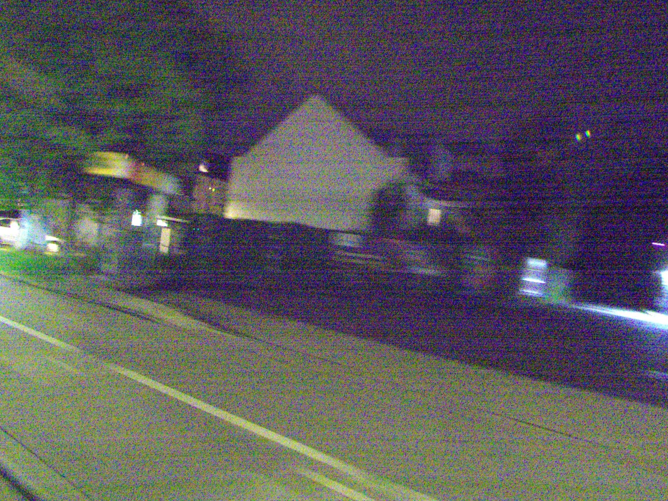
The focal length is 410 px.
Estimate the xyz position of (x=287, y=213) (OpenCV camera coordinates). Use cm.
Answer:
(-239, -184, 2105)

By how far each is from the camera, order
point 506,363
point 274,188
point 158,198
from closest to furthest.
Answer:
point 506,363
point 158,198
point 274,188

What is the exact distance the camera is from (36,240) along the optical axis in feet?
47.0

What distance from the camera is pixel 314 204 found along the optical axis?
20.2m

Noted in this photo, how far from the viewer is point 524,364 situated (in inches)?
256

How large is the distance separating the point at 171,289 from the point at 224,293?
1240mm

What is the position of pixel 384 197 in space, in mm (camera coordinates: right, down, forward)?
(2221, -2265, 18278)

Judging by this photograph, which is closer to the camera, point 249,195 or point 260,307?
point 260,307

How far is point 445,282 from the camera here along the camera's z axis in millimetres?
14178

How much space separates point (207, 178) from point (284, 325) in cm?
3304

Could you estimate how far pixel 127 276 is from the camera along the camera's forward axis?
9220 millimetres

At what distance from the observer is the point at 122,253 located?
946cm

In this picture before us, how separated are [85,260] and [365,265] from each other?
8789 mm

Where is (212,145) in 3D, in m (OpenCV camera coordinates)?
(-3.04, -2.52, 10.32)

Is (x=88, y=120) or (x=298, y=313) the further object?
(x=88, y=120)

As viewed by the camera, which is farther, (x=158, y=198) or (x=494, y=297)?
(x=494, y=297)

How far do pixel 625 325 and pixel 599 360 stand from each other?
331 inches

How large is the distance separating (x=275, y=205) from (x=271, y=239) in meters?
9.04

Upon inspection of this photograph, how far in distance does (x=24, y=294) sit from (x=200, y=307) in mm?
3197

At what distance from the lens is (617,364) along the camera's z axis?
7.08 meters

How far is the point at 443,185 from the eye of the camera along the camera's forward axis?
21252 millimetres

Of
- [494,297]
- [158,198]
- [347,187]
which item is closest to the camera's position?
[158,198]

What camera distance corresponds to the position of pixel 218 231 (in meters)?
12.7
